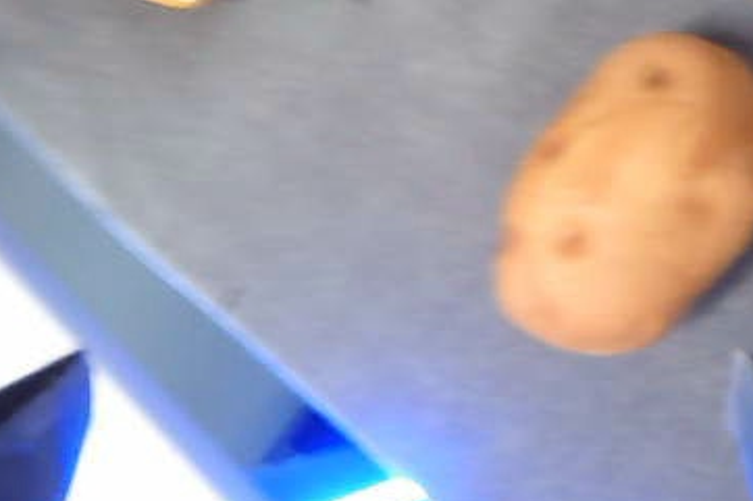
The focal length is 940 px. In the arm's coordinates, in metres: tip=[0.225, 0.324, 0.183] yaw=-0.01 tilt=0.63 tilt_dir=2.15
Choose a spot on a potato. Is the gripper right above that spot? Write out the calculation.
Potato: pixel (645, 188)
Spot straight below the gripper: (598, 353)
Gap right in the picture ~ 0.015 m
Gap up in the picture ~ 0.041 m
Picture right, in the arm's axes = (cos(yaw), sin(yaw)) = (cos(-0.01), sin(-0.01)) = (1.000, -0.010)
Picture up, in the arm's axes = (-sin(yaw), cos(yaw)) = (0.010, 1.000)
Move = gap right * picture right + gap up * picture up = 0.015 * (1.000, -0.010) + 0.041 * (0.010, 1.000) = (0.015, 0.041) m
Target = tip + move = (0.225, 0.324) + (0.015, 0.041) = (0.240, 0.365) m
Length of the move = sqrt(0.015**2 + 0.041**2) = 0.044 m
Lined up (within 0.02 m)? 0.044 >= 0.02, so no
